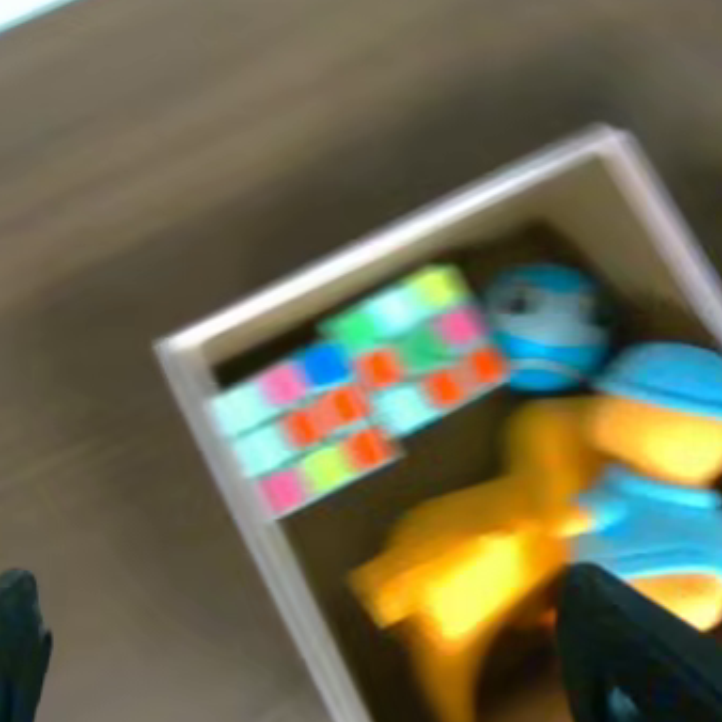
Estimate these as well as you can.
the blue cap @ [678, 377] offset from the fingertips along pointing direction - 14.7 cm.
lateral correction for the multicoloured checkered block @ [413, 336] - Right.
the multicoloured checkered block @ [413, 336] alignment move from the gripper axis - 4.5 cm to the right, 4.8 cm down.
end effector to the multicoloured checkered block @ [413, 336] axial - 19.6 cm.
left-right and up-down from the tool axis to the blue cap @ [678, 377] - 13.2 cm to the right, 4.1 cm down.
